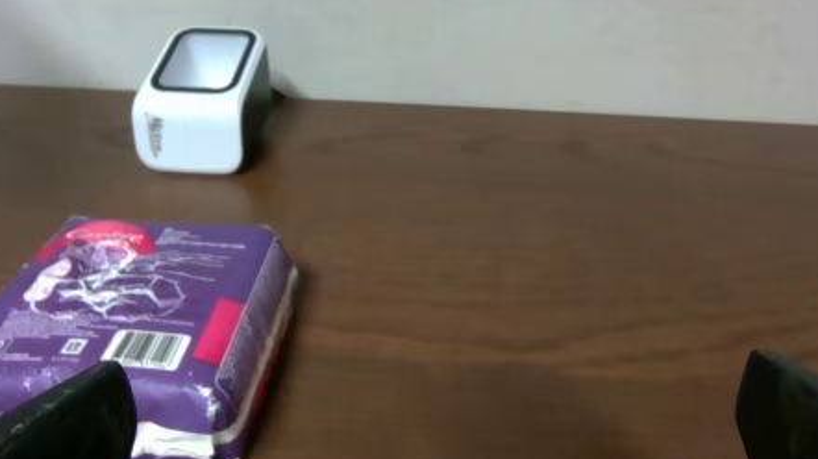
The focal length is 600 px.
How far away along the pointing direction is the barcode seen at column 145, row 350 from the gripper fingertips? No need to be exact.

12 cm forward.

Give me the range from the camera to the purple pack seen at column 158, row 297. No need to be exact.

Looks like 27 cm.

What's the left-right separation from the fingertips to the barcode seen at column 145, row 350? No need to be exact.

My estimate is 11 cm left.

